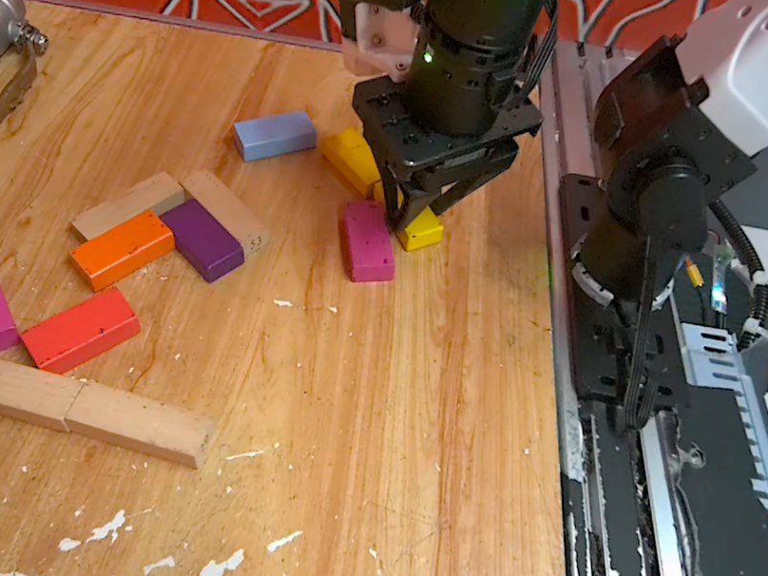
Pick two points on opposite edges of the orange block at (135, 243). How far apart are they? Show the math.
True size: about 6.0 cm
Edges: (83, 272), (167, 226)
Size in pixels = sqrt((167 - 83)^2 + (272 - 226)^2) = 96 px
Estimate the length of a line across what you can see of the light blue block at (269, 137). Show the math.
True size: about 6.2 cm
Edges: (238, 143), (315, 129)
Size in pixels = sqrt((315 - 238)^2 + (143 - 129)^2) = 78 px
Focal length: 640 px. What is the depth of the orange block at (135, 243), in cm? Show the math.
Distance from the camera = focal length * true size / size in pixels = 640 * 6.0 / 96 = 40.0 cm
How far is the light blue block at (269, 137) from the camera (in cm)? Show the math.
Distance from the camera = focal length * true size / size in pixels = 640 * 6.2 / 78 = 50.9 cm
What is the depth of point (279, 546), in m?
0.331
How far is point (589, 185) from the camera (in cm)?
51.8
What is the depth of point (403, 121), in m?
0.398
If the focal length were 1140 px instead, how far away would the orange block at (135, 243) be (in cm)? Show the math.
Distance from the camera = focal length * true size / size in pixels = 1140 * 6.0 / 96 = 71.2 cm
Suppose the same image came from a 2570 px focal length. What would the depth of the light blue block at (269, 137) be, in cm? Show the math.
Distance from the camera = focal length * true size / size in pixels = 2570 * 6.2 / 78 = 204.3 cm
